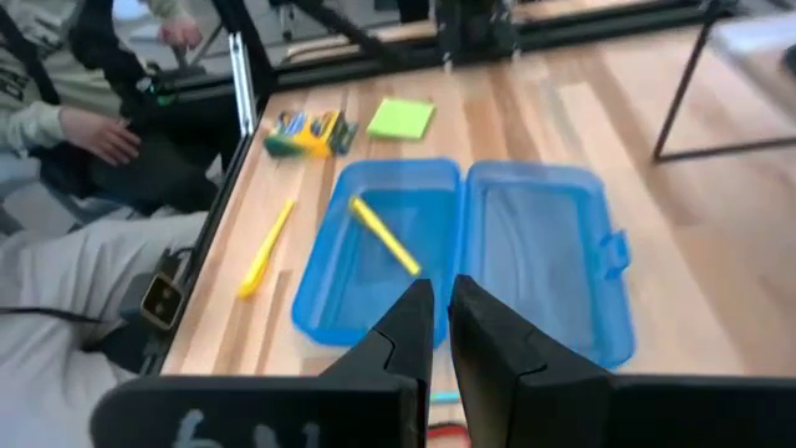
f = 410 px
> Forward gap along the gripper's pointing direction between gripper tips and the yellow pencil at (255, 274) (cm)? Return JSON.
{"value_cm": 28.4}
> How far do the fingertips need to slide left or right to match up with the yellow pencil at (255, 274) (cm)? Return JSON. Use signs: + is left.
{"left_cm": 16.4}
